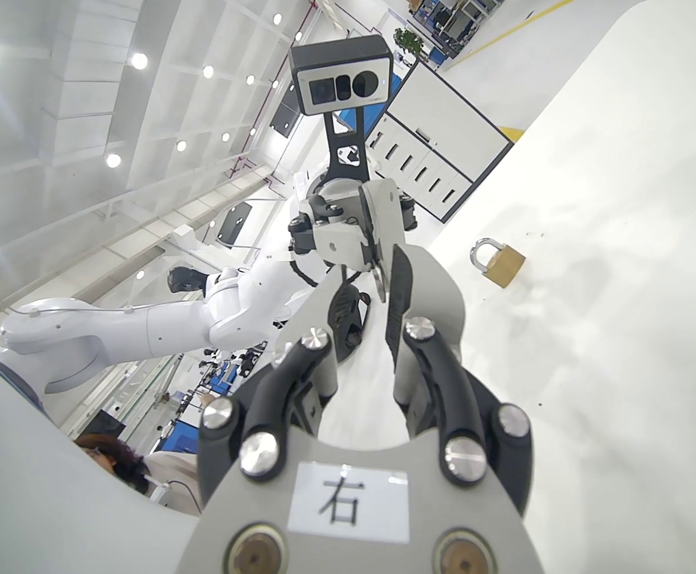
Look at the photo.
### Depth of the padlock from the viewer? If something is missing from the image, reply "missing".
The camera is 1.0 feet from the padlock.

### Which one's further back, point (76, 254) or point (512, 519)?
Point (76, 254) is the farther one.

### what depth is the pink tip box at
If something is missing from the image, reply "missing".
missing

